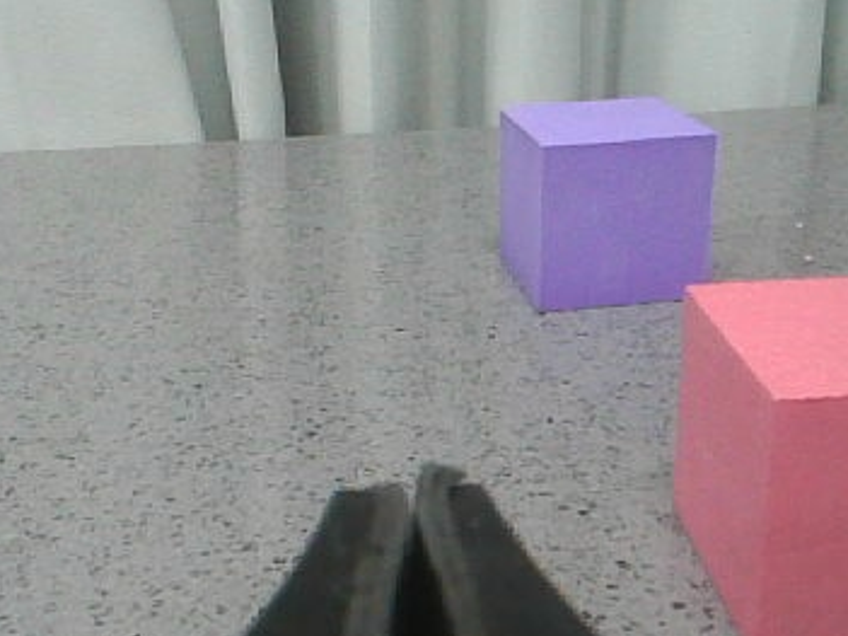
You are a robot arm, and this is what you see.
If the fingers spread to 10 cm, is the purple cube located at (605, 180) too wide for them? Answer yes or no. no
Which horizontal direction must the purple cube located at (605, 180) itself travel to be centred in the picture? left
